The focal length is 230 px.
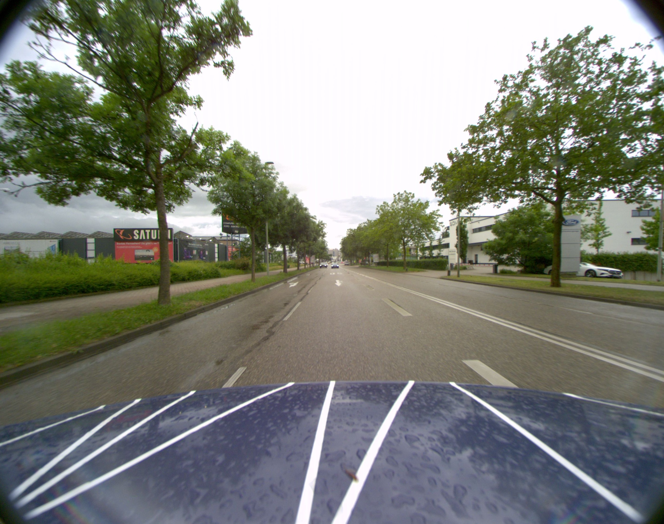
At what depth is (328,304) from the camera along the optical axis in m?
9.26

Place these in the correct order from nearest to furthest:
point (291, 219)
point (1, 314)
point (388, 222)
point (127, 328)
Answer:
point (127, 328) → point (1, 314) → point (291, 219) → point (388, 222)

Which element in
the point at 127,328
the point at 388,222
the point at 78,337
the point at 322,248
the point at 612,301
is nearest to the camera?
the point at 78,337

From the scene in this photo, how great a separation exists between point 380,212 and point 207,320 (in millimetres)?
32377

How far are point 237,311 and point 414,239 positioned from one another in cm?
3103

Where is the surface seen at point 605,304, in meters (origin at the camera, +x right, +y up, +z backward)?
(10.52, -1.54, -9.00)

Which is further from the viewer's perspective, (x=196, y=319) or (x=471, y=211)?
(x=471, y=211)

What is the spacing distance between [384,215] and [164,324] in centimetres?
3318

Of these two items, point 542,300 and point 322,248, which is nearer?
point 542,300

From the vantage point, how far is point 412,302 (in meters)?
8.97

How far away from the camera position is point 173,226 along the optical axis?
31886mm

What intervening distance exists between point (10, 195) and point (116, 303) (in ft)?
15.1

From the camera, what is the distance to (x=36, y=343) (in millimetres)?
4384

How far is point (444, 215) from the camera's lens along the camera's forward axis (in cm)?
3652

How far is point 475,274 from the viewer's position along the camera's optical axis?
2542 centimetres

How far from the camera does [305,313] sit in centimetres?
778

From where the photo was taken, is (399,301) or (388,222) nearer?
(399,301)

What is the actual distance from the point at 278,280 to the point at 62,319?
45.5ft

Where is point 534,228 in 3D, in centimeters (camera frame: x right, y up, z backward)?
(1777, 319, -2060)

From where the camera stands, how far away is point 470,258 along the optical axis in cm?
5073

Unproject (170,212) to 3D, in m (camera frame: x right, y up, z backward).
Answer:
(-6.50, 2.09, -9.33)

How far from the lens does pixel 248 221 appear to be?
15.4m

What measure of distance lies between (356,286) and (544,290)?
10.0 meters
